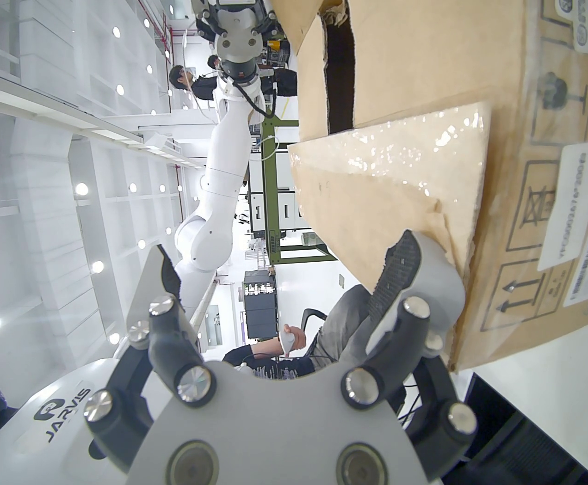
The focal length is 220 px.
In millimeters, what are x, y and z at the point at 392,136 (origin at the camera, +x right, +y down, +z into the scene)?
(46, -51, 101)

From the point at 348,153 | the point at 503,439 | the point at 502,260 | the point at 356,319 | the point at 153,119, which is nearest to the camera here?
the point at 502,260

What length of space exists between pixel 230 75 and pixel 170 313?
40.7cm

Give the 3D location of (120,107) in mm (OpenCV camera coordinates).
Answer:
(-3954, -3053, 4494)

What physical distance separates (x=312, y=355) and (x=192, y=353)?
40.25 inches

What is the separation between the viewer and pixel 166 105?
599.5cm

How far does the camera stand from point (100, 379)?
28.6cm

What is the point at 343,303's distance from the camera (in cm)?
90.4

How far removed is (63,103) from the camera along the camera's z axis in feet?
10.069

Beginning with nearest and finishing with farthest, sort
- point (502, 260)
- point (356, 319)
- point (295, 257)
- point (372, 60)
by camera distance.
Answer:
point (502, 260)
point (372, 60)
point (356, 319)
point (295, 257)

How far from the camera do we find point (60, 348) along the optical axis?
3.549 metres

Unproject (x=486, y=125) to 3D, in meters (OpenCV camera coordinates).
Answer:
(0.057, -0.034, 0.060)

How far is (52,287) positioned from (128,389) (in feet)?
17.727

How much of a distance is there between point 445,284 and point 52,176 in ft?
18.189

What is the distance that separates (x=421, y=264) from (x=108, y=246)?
6032 millimetres

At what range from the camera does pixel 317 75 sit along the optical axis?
19.8 centimetres

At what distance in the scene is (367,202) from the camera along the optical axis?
136 millimetres

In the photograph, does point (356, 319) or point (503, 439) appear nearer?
point (503, 439)

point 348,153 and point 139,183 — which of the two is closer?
point 348,153

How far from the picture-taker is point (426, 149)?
8.4 centimetres

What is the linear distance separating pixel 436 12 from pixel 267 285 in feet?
19.135

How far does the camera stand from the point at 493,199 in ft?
0.220

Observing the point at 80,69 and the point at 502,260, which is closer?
the point at 502,260
